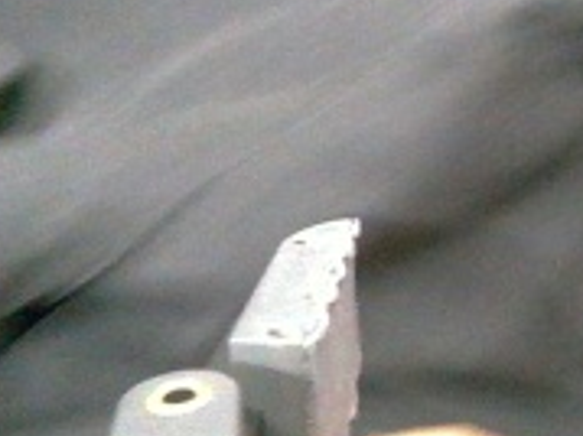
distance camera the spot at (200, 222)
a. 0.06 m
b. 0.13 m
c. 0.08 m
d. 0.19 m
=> d.
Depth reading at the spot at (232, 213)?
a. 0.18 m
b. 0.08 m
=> a.
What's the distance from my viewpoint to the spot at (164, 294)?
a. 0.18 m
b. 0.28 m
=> a.
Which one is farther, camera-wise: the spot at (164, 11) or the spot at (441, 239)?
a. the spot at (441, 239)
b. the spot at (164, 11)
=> b.
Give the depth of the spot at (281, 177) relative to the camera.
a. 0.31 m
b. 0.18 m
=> b.
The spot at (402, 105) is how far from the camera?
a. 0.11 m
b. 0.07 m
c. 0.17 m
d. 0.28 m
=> c.
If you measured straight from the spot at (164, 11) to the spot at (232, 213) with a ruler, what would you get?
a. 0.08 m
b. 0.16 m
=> a.
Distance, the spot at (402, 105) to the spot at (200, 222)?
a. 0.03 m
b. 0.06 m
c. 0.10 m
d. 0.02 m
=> b.
